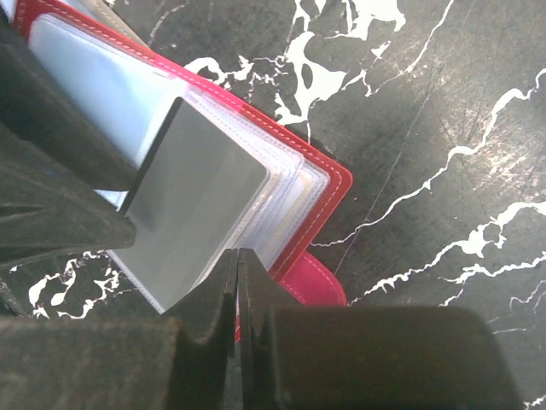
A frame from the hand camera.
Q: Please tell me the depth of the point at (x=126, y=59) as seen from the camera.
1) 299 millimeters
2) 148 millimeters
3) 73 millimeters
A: 2) 148 millimeters
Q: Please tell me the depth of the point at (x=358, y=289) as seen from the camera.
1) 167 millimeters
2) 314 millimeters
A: 1) 167 millimeters
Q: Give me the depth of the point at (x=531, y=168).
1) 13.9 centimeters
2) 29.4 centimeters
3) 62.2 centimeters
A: 1) 13.9 centimeters
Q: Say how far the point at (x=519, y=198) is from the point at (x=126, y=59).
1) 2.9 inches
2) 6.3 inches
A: 2) 6.3 inches
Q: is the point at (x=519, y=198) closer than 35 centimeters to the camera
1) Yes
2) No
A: 1) Yes
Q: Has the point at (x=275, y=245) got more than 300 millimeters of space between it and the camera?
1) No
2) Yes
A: 1) No
